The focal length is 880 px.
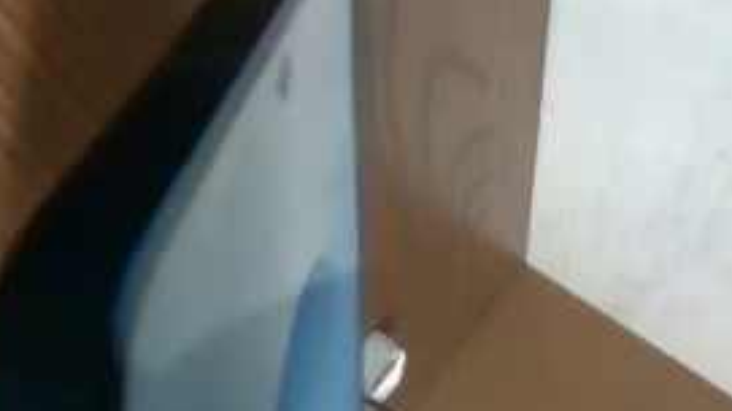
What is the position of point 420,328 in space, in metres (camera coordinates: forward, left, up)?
(0.787, -0.046, -0.109)

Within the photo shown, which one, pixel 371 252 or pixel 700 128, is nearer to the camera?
pixel 371 252

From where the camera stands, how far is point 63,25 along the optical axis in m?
0.210

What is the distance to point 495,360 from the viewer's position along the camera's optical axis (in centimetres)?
104.6

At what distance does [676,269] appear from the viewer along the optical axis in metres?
0.797

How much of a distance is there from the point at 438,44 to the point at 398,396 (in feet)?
1.826

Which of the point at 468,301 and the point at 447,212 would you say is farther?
the point at 468,301

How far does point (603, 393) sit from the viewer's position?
1017mm

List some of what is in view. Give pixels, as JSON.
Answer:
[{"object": "phone", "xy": [222, 355]}]

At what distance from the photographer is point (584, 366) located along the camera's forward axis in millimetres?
1032

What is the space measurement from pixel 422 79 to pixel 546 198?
1.461 feet

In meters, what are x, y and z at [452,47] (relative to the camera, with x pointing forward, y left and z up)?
(0.446, -0.042, 0.079)

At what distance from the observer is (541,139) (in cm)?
74.4

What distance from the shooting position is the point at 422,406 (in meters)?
1.032

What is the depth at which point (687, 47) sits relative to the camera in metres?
0.506

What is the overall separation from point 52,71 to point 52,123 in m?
0.017

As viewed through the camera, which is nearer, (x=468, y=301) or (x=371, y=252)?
(x=371, y=252)

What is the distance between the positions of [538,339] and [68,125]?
0.883m
